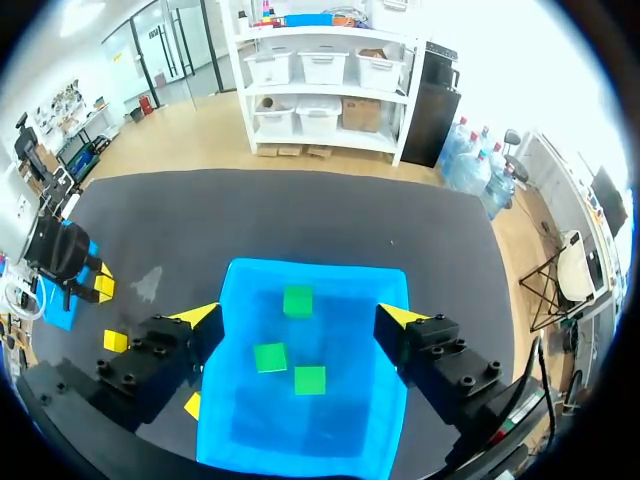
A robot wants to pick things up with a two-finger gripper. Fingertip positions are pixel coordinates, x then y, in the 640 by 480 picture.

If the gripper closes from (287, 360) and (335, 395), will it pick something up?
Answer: No

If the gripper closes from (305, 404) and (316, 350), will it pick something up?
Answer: Yes

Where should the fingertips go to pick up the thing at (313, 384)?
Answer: [[305, 345], [316, 410]]

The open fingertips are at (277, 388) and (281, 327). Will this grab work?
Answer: Yes

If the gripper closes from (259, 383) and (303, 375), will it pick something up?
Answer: No

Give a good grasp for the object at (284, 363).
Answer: [[266, 330], [280, 385]]

